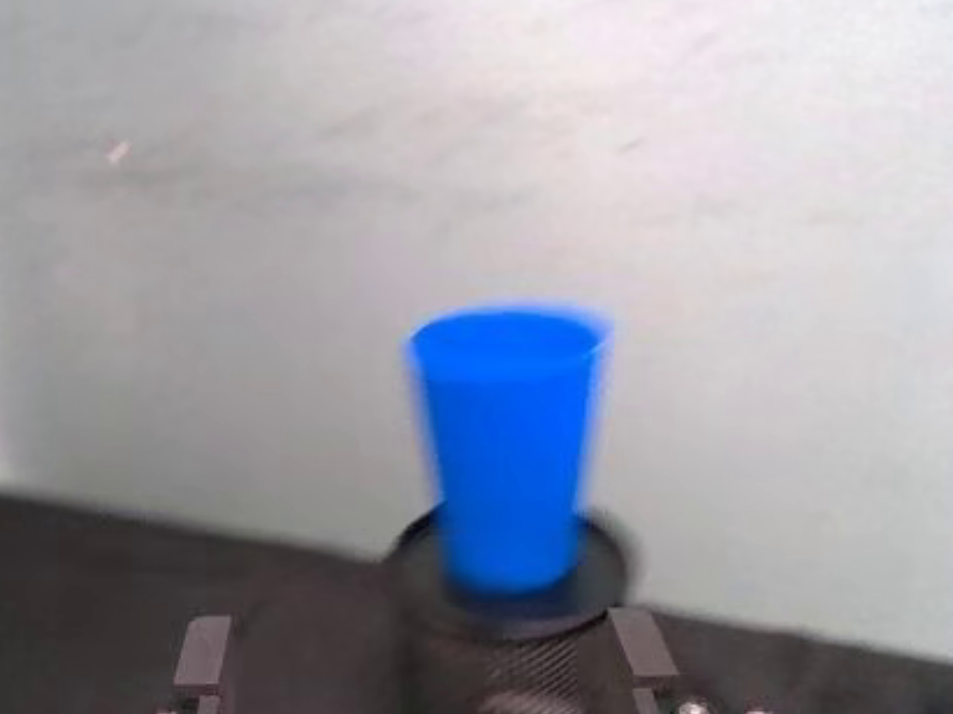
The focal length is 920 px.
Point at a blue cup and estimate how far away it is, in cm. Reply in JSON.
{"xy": [506, 376], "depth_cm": 26.6}
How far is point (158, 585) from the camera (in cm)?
48.8
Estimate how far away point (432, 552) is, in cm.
32.8
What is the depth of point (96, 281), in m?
0.900
